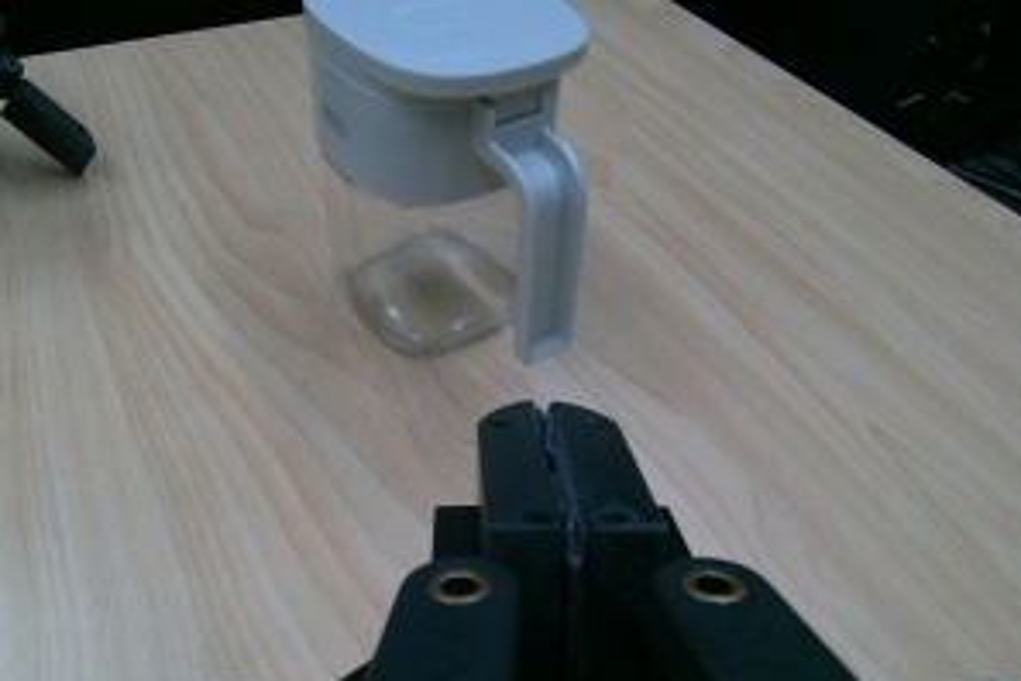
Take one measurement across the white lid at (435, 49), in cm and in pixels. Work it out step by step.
Real span ≈ 7.0 cm
Edge pixels: (338, 49), (582, 49)
Span in the image = 582 − 338 = 244 px
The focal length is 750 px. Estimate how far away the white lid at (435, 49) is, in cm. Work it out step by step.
Distance = focal length × real span / span in the image = 750 × 7.0 / 244 = 21.5 cm
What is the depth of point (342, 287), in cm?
31.0
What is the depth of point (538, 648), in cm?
8.0
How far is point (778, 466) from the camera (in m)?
0.265
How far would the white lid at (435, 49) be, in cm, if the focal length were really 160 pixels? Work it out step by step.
Distance = focal length × real span / span in the image = 160 × 7.0 / 244 = 4.6 cm
